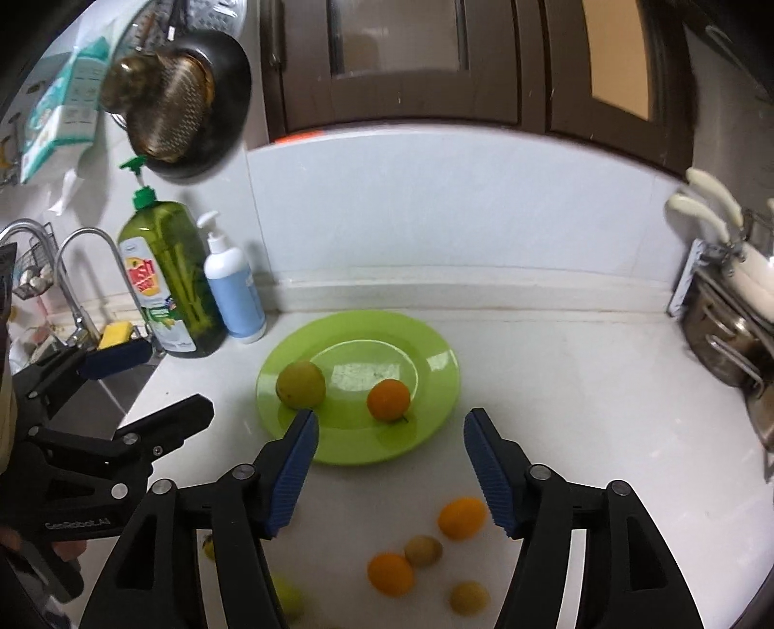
In this photo, of the lime-green plate and the yellow-green fruit, the one closer to the camera is the yellow-green fruit.
As far as I can tell, the small orange is 261mm from the camera.
Measured across, the small orange comes to 41mm.
